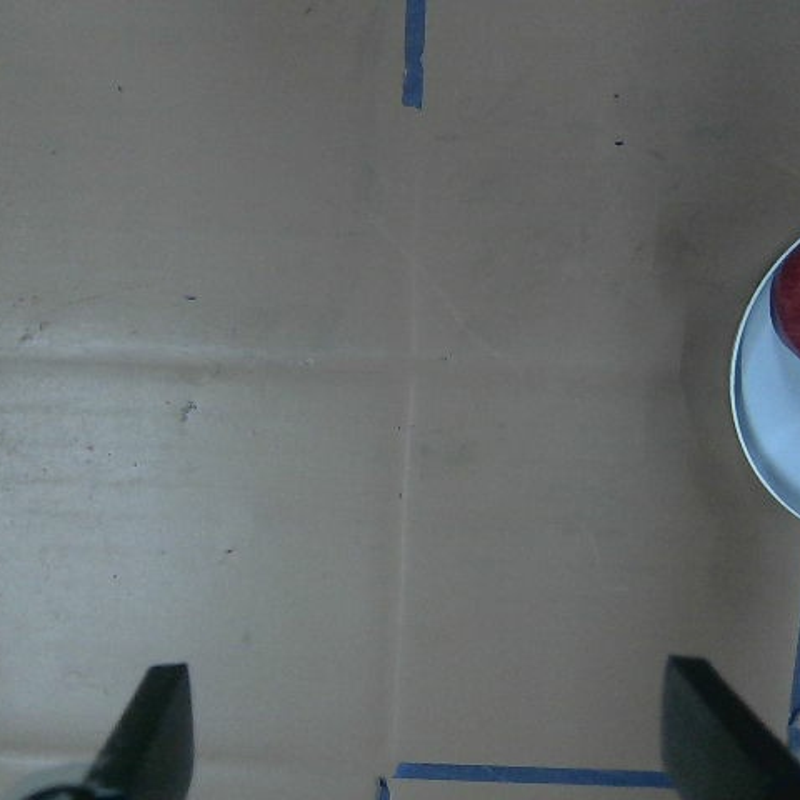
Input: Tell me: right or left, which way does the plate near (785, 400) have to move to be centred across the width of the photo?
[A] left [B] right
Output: [A]
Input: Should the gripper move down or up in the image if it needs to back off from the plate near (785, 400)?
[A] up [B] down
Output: [B]
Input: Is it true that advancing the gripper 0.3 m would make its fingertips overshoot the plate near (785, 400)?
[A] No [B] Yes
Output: [B]
